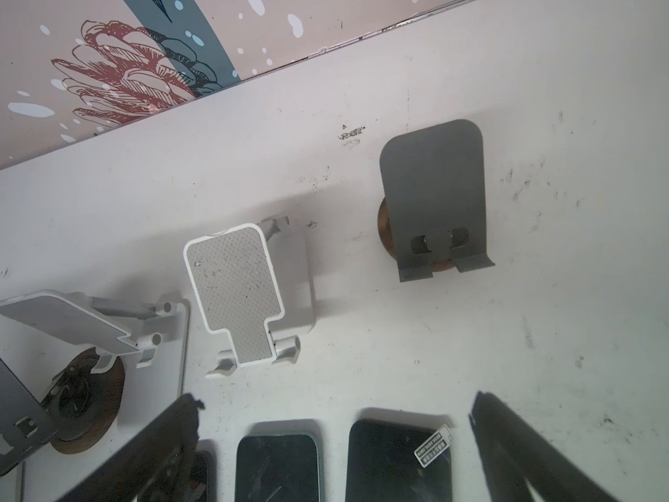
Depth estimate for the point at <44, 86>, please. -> 45.2 cm
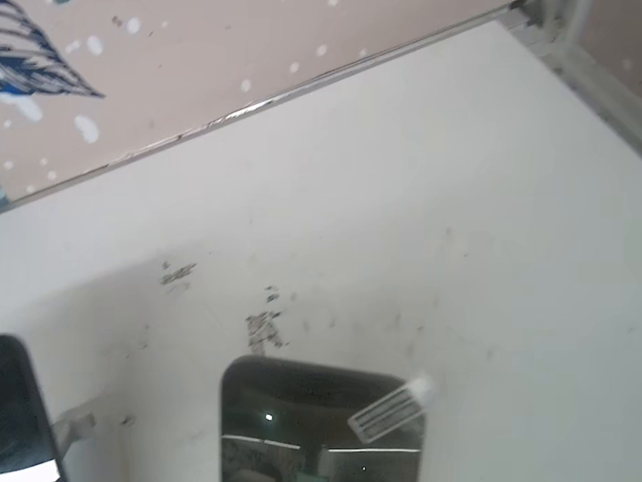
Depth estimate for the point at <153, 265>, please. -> 36.2 cm
